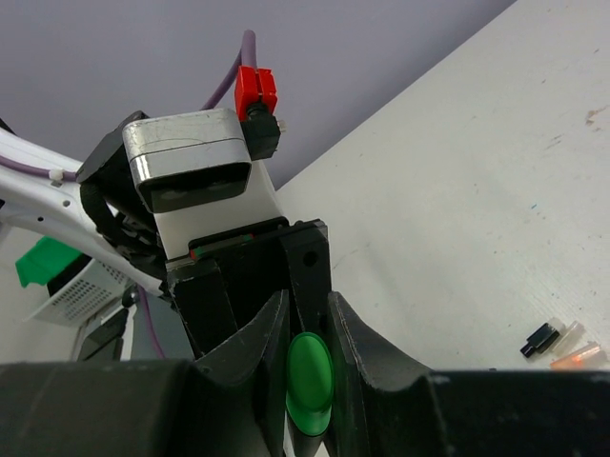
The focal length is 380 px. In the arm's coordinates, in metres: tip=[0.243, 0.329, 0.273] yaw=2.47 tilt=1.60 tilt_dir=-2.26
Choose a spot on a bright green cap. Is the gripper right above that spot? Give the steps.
Bright green cap: at (310, 364)
Going straight down, the gripper lands at: (495, 428)
Offset right in the image ≈ 0.005 m (as if seen from straight overhead; perspective puts the point's pixel left of the landing spot)
Offset up in the image ≈ -0.038 m (as if seen from straight overhead; perspective puts the point's pixel above the landing spot)
Image right, in the arm's axes = (cos(yaw), sin(yaw)) = (cos(2.47), sin(2.47)) = (-0.783, 0.622)
Image up, in the arm's axes = (-sin(yaw), cos(yaw)) = (-0.622, -0.783)
Move = offset right × image right + offset up × image up = 0.005 × (-0.783, 0.622) + (-0.038) × (-0.622, -0.783) = (0.020, 0.033) m
Goal = tip + move = (0.243, 0.329) + (0.020, 0.033) = (0.263, 0.362) m
Length of the move = √(0.020² + 0.033²) = 0.039 m
Lined up (within 0.02 m)? 0.039 ≥ 0.02, so no
